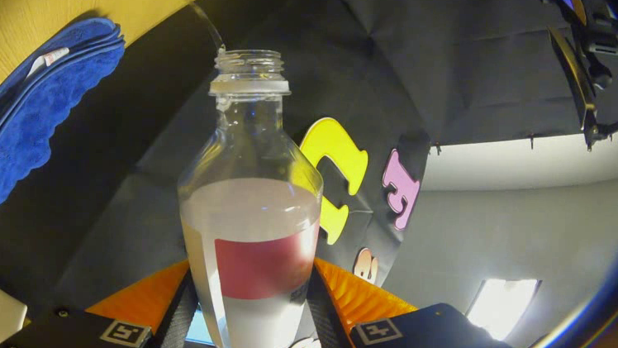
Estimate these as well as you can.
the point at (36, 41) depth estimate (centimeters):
10.7
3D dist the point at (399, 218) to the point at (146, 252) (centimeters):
103.7
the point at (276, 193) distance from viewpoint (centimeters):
9.1
